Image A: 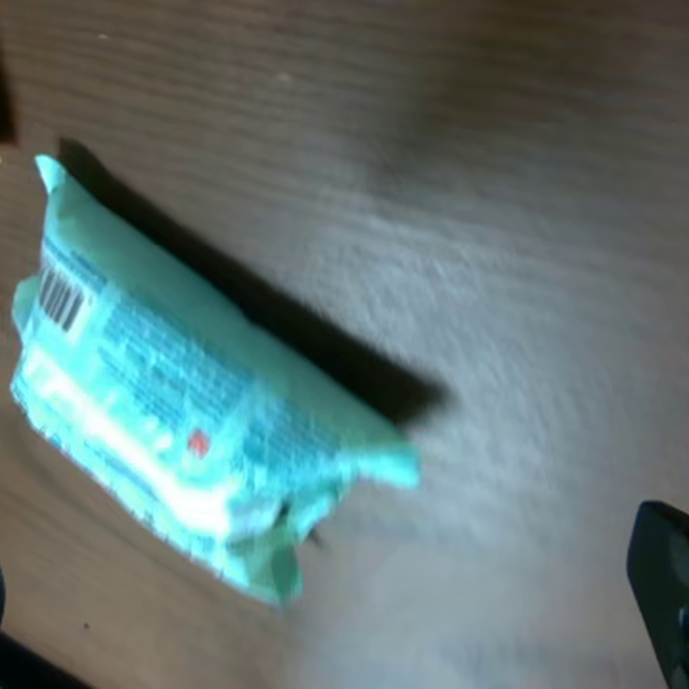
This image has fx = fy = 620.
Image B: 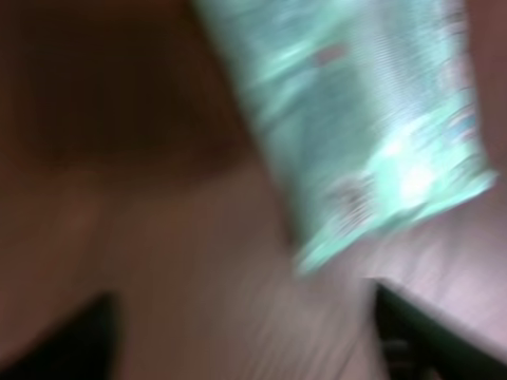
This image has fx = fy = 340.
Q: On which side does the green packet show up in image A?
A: left
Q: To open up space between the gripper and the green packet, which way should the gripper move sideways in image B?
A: left
